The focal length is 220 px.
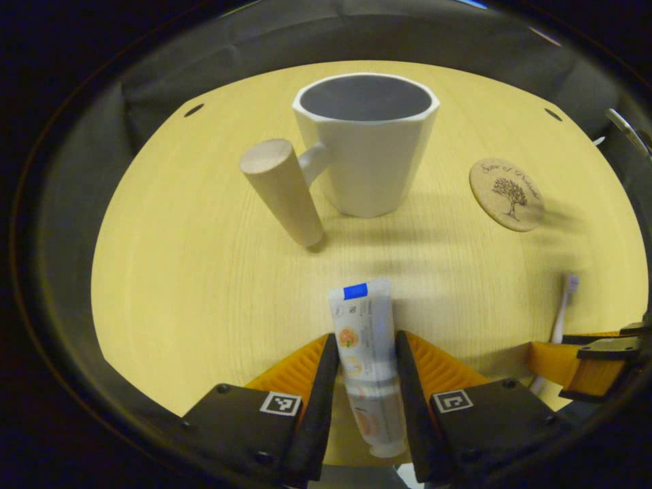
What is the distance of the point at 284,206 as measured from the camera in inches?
3.96

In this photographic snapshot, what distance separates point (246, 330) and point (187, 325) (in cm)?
7.4

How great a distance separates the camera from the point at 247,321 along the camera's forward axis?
160 millimetres

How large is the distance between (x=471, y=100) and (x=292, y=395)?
0.490m

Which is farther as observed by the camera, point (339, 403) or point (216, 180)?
point (216, 180)

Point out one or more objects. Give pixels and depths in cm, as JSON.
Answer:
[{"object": "toothpaste", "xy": [365, 339], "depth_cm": 10.7}, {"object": "square black-and-white coded marker", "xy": [280, 403], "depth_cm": 5.9}]

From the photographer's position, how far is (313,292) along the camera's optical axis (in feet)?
0.523

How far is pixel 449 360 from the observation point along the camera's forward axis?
83mm

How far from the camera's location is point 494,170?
16.8 centimetres

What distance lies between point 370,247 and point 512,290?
130 mm

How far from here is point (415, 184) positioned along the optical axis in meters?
0.180

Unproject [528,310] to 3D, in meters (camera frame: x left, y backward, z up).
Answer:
(-0.168, -0.115, -0.065)

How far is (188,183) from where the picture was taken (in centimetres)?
24.9

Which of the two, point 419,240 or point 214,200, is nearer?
point 419,240

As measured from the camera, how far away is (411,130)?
0.284 feet

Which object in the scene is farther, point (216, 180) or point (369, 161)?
point (216, 180)

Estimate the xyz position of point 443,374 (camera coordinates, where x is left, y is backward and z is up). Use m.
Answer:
(-0.052, -0.073, -0.070)

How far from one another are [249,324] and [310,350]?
0.068m
